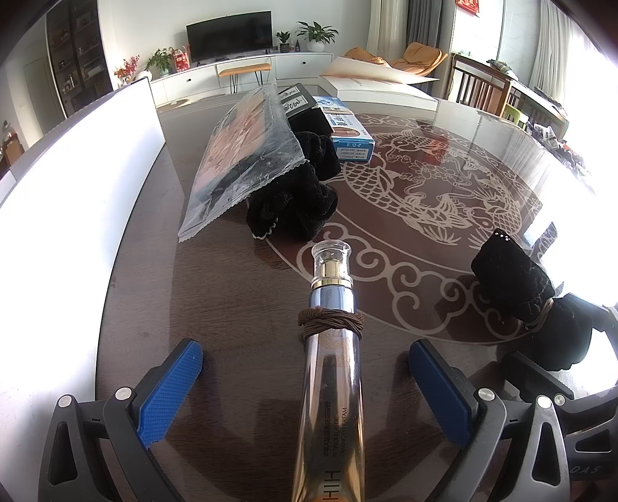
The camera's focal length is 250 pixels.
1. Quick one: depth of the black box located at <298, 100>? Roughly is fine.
8 inches
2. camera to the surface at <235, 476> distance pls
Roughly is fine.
3 inches
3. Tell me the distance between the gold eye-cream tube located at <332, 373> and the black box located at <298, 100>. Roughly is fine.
9 inches
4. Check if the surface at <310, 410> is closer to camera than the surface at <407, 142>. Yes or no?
yes
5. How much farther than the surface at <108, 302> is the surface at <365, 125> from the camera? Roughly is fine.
6 inches
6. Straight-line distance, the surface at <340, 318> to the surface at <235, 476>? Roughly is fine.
3 inches
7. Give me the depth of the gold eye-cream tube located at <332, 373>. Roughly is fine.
3 inches
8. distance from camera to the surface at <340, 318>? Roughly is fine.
4 inches
